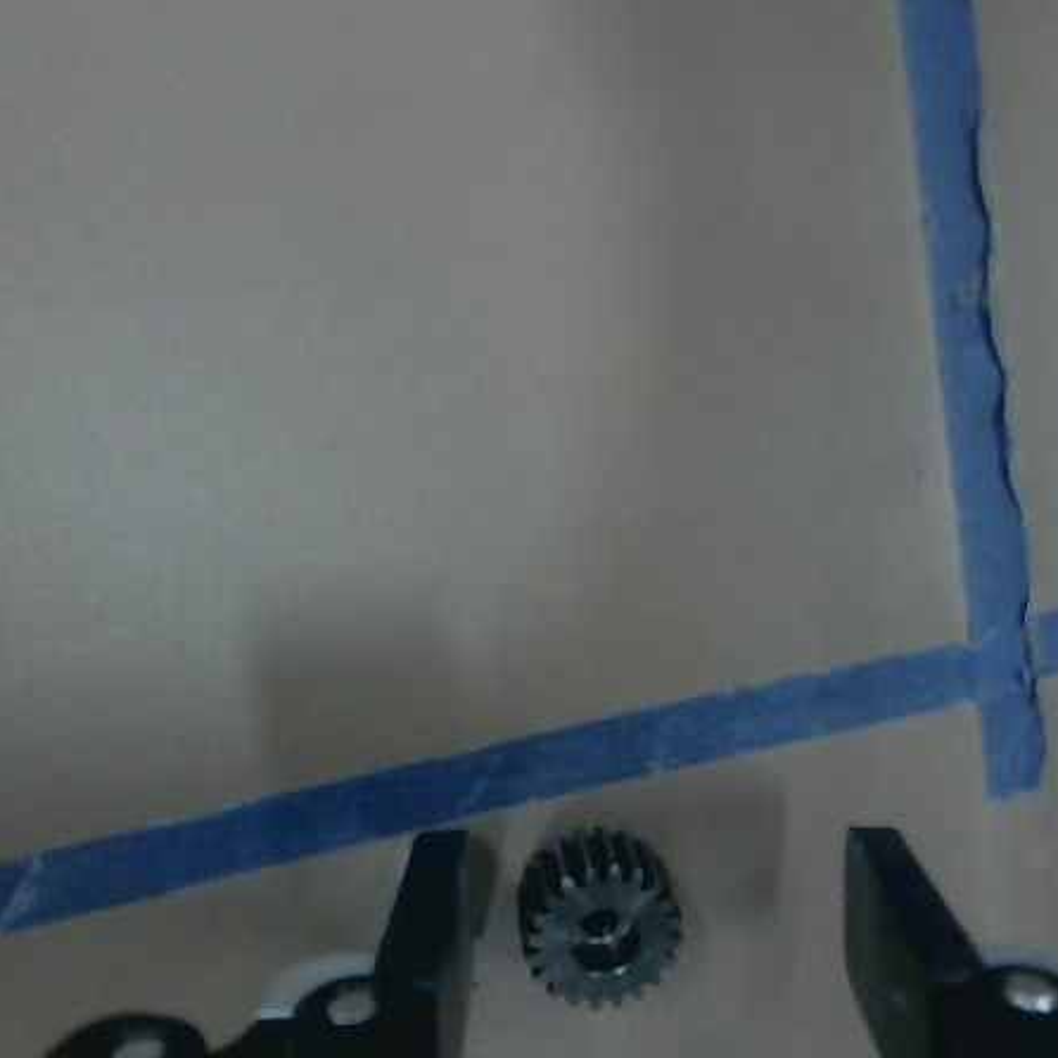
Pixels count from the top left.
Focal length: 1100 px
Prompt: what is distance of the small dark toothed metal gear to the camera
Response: approximately 15.1 centimetres

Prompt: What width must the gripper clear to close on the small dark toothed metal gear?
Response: approximately 2.1 centimetres

